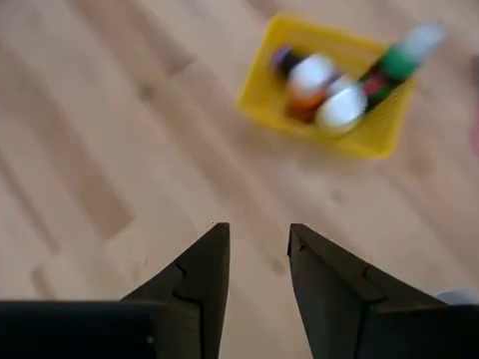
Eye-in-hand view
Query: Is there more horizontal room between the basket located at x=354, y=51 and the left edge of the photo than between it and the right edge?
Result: Yes
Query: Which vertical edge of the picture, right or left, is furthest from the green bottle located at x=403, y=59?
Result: Left
